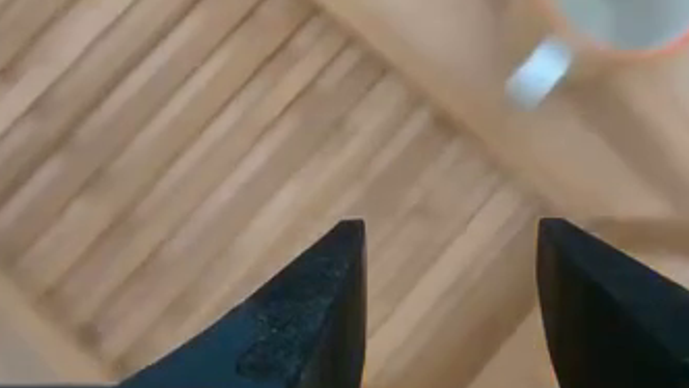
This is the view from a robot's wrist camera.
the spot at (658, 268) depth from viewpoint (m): 0.377
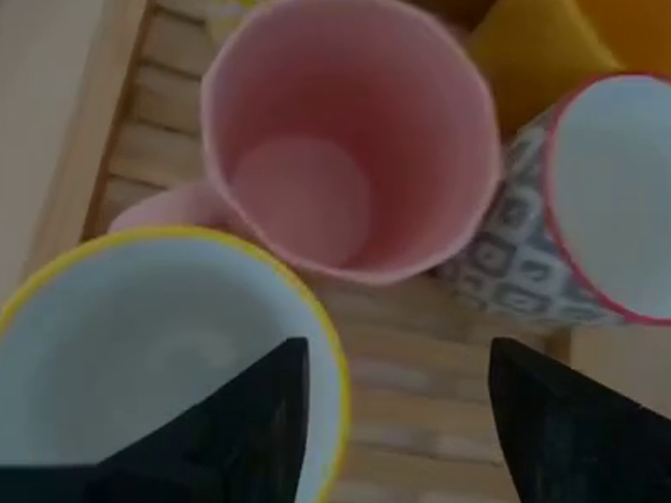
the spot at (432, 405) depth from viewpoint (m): 0.254
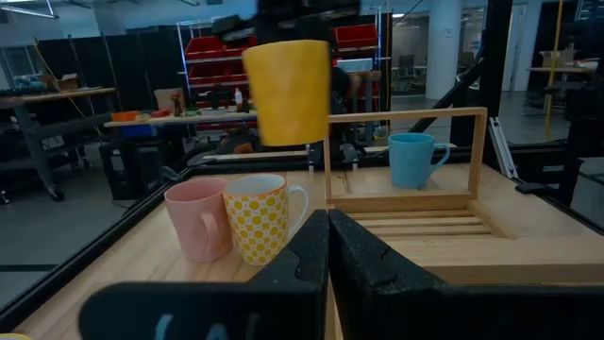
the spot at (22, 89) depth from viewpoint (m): 3.533
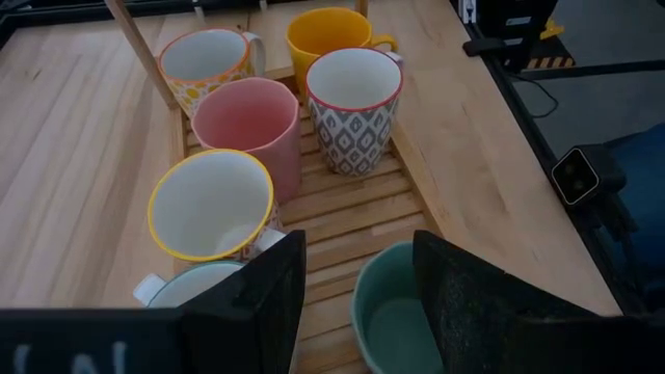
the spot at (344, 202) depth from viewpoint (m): 0.349
